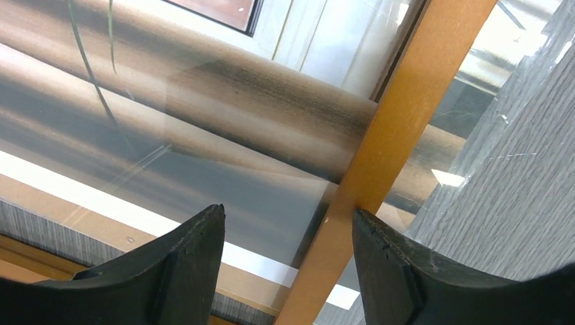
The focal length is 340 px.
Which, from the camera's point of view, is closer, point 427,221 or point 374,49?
point 374,49

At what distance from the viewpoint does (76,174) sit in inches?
7.77

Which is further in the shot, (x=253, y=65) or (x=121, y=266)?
(x=253, y=65)

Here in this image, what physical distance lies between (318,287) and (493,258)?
96 millimetres

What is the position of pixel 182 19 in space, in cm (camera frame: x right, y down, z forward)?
(-4.6, -6.2, 14.9)

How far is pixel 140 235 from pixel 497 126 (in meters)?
0.205

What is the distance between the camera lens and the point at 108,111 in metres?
0.175

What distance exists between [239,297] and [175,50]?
156mm

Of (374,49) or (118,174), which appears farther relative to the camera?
(118,174)

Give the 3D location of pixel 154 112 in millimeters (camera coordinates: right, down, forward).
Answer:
(-67, -25, 171)

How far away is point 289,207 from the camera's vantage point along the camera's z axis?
182mm

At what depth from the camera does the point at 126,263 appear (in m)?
0.082

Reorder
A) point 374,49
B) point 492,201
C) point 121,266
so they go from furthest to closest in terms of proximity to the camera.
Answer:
point 492,201 > point 374,49 > point 121,266

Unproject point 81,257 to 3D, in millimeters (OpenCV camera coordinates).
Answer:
(-142, 66, 232)

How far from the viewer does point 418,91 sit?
0.124m

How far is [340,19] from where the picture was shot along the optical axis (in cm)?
13.8

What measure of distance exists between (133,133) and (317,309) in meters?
0.138

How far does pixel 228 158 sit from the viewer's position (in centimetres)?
17.5

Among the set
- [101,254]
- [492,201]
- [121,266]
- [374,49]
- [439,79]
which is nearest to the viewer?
[121,266]

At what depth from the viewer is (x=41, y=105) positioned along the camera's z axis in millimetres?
180

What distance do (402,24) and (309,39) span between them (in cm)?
3.8

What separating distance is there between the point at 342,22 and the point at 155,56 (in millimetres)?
86

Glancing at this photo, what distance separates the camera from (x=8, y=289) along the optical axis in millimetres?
40
